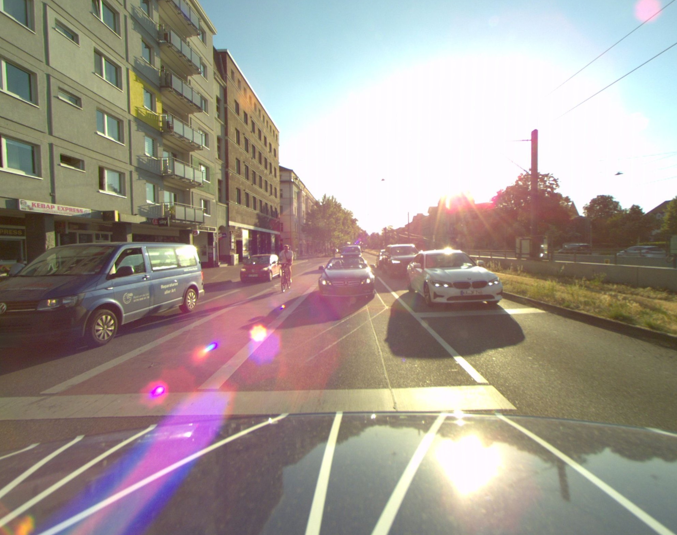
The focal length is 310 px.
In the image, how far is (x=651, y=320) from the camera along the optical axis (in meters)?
5.89

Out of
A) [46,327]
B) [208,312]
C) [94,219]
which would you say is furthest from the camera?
[94,219]

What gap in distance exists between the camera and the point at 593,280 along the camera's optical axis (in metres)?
11.9

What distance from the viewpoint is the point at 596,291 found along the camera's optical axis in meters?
10.2

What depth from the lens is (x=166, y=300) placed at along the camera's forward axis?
294 inches

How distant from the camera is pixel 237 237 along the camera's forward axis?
3184cm

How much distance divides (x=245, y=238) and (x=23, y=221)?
67.5ft

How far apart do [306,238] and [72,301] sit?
6786 cm

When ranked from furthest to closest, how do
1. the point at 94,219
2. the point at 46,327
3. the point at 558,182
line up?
the point at 558,182, the point at 94,219, the point at 46,327

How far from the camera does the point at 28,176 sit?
465 inches

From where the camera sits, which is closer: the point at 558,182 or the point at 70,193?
the point at 70,193

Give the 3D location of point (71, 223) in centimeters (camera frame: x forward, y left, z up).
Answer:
(1563, 1349, 225)

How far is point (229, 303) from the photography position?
35.4ft

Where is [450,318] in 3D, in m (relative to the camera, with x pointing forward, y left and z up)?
(7.26, -2.59, -1.18)

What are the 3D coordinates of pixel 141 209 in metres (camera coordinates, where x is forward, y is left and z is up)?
(17.76, 11.35, 3.37)

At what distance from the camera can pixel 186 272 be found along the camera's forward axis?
28.3 feet

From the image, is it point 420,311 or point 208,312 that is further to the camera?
point 208,312

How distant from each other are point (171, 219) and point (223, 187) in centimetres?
988

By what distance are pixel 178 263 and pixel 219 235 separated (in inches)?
802

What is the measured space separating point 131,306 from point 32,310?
1.59m

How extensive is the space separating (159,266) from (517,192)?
87.6 meters

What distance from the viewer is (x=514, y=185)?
250 feet

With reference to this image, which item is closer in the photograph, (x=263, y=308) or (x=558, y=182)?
(x=263, y=308)
